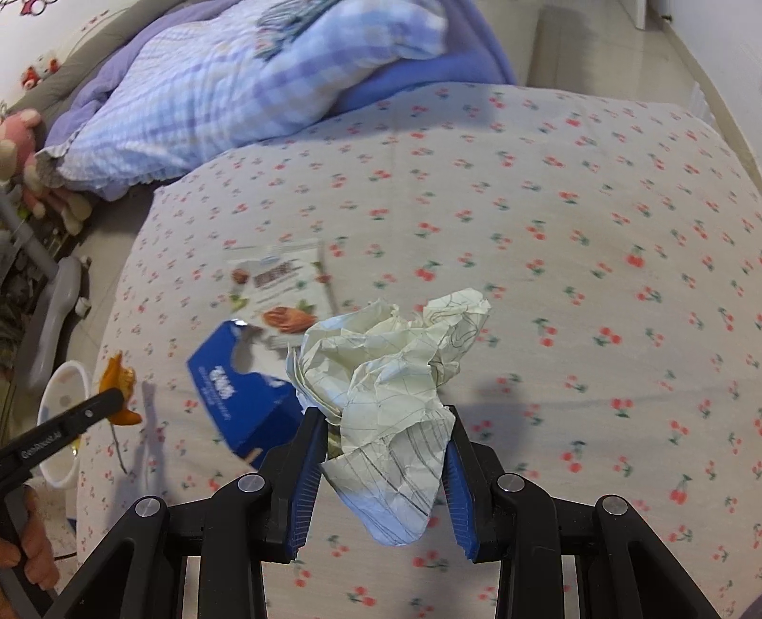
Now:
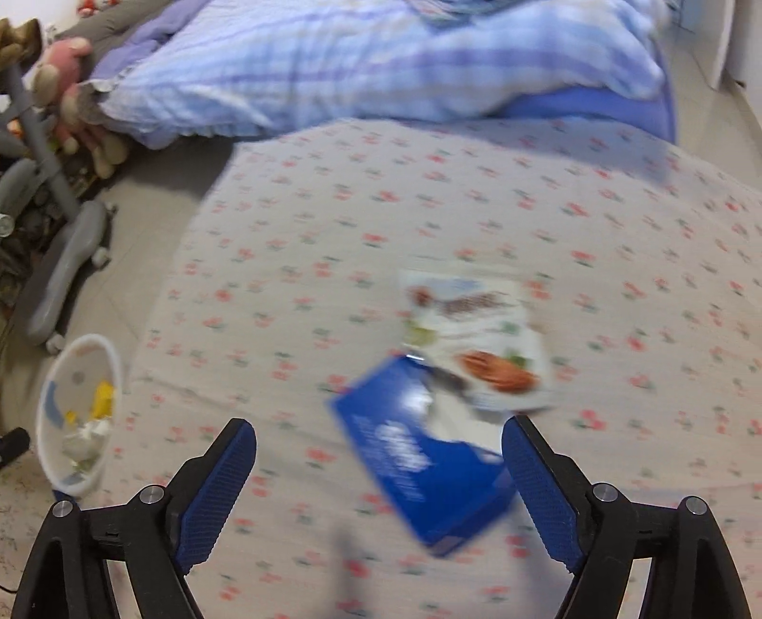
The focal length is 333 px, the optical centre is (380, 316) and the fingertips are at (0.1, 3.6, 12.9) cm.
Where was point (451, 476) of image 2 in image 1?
[249, 399]
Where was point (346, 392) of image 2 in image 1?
[195, 353]
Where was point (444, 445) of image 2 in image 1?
[245, 376]
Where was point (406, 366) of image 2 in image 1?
[229, 327]
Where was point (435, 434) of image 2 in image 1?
[242, 370]
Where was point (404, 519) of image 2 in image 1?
[222, 435]
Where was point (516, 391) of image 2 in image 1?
[300, 331]
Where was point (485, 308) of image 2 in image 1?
[284, 274]
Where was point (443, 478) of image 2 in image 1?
[243, 400]
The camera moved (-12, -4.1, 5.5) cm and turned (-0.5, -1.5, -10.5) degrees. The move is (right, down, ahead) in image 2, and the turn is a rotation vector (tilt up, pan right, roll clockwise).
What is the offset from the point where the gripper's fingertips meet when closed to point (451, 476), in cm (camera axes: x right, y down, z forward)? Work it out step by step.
In image 1: (249, 399)
Lens distortion: too large to triangulate
Depth ~ 13.9 cm
Right of the camera ~ 3.3 cm
Down from the camera ~ 7.4 cm
From the fingertips = (right, down, depth) - fingertips = (3.3, 7.4, 13.9) - (0.1, 3.6, 12.9) = (3.2, 3.8, 1.0) cm
Between the fingers? no
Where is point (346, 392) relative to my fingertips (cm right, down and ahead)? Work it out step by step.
In image 1: (195, 353)
Lens distortion: too large to triangulate
Depth ~ 17.2 cm
Right of the camera = (x - centre x) * depth / focal length = (346 - 380) * 17.2 / 333 = -1.8 cm
Down from the camera = (y - centre y) * depth / focal length = (392 - 316) * 17.2 / 333 = 3.9 cm
From the fingertips = (right, down, depth) - fingertips = (-1.8, 3.9, 17.2) - (0.1, 3.6, 12.9) = (-1.9, 0.3, 4.3) cm
Between the fingers? no
